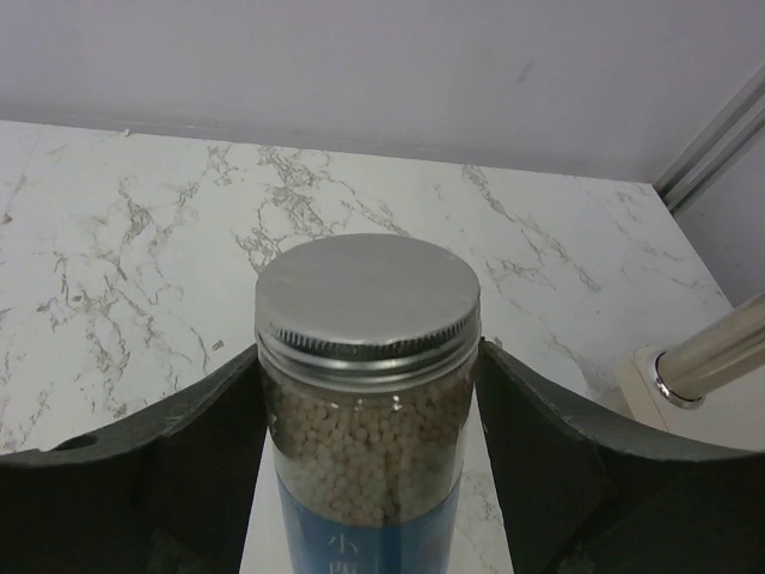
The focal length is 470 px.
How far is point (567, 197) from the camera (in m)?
0.411
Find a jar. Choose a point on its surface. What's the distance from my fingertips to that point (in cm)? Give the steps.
Where the fingertips would meet: at (374, 353), depth ≈ 14.9 cm
Jar: at (367, 319), depth ≈ 10.3 cm
Ahead = object depth - fingertip depth = 10.3 - 14.9 = -4.6 cm
Right of the fingertips ≈ -0.1 cm
Down from the fingertips ≈ -1.4 cm
Total distance = sqrt(ahead^2 + right^2 + down^2) = sqrt((-4.6)^2 + (-0.1)^2 + (-1.4)^2) = 4.8 cm
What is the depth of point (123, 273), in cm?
26.7
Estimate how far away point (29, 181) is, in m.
0.289
